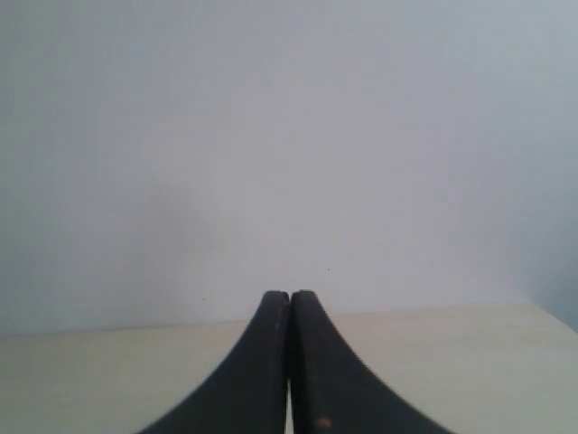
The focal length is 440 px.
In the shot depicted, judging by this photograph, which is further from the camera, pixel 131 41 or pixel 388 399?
pixel 131 41

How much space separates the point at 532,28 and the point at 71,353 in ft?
2.64

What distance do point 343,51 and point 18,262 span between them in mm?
581

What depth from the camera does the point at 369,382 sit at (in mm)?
75

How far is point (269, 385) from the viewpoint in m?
0.07

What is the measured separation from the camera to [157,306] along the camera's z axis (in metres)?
0.72

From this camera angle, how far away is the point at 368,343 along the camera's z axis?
0.65 m

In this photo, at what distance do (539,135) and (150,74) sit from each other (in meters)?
0.57

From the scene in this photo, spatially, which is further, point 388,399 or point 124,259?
point 124,259

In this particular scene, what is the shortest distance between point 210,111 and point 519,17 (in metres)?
0.45

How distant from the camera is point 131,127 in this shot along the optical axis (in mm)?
637

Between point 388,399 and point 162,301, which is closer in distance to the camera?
point 388,399

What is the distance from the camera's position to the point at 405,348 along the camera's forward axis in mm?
627

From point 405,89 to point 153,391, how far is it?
1.718ft

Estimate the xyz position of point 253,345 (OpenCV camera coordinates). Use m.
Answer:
(-0.007, 0.028, 0.087)

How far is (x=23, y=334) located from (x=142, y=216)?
11.34 inches

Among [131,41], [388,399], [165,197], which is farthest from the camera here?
[165,197]

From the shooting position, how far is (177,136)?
0.64 m

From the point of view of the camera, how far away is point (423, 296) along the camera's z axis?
732 millimetres

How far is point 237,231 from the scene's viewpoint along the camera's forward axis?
2.263ft

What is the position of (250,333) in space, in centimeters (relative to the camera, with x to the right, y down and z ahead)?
(-0.8, 2.8, 9.2)

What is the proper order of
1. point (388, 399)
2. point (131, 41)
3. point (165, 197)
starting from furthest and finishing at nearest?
point (165, 197) → point (131, 41) → point (388, 399)

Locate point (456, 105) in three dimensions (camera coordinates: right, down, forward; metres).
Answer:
(0.244, -0.136, 0.644)
